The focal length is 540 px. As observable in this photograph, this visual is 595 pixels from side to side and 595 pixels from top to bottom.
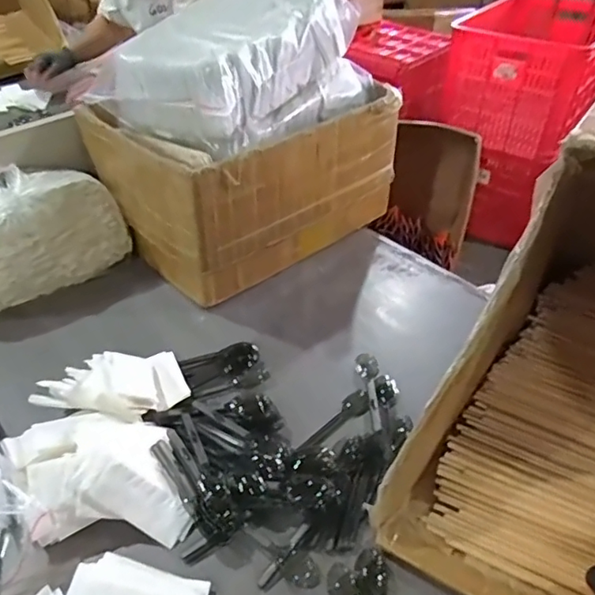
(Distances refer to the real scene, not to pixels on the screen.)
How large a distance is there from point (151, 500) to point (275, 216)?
418 mm

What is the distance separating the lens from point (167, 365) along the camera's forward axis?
2.193ft

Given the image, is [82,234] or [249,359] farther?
[82,234]

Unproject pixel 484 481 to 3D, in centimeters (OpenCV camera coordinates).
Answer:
(18.4, 18.1, 53.5)

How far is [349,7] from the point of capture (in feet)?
2.687

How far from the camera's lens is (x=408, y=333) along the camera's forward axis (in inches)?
31.35

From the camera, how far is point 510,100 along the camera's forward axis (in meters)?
1.738

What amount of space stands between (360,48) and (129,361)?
1.677 metres

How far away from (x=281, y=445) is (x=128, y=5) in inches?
49.89

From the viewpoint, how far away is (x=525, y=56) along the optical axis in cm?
164.5

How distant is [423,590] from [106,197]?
0.647 meters

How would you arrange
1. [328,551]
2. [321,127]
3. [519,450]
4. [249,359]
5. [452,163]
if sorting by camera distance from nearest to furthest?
1. [328,551]
2. [519,450]
3. [249,359]
4. [321,127]
5. [452,163]

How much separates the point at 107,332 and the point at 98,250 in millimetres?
137

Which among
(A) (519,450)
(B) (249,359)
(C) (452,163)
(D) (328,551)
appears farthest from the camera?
(C) (452,163)

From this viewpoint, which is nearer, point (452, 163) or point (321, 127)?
point (321, 127)

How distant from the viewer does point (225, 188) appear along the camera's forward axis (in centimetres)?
68.2

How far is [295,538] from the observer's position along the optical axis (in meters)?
0.503

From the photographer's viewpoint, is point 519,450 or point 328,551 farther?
point 519,450

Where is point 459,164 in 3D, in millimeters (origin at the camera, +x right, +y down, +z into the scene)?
(491, -403, 1697)

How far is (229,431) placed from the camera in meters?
0.583

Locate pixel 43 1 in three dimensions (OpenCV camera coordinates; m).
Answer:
(-0.759, -0.879, 1.621)

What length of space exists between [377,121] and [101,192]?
42.0 cm

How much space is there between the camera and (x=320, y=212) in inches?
32.83
